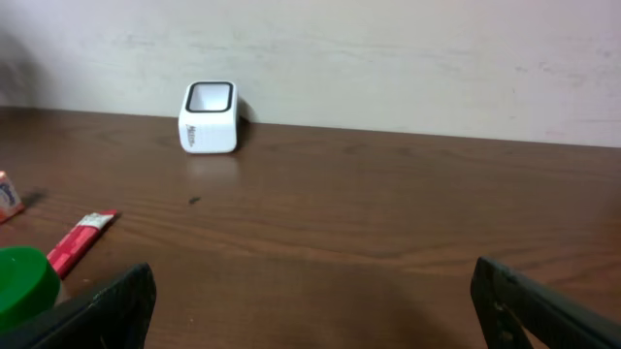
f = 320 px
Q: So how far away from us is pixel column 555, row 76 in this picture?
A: 511 millimeters
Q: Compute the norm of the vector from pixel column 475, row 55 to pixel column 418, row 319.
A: 440 millimeters
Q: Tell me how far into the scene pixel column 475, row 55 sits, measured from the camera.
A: 511 millimeters
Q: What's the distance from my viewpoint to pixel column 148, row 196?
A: 406 millimeters
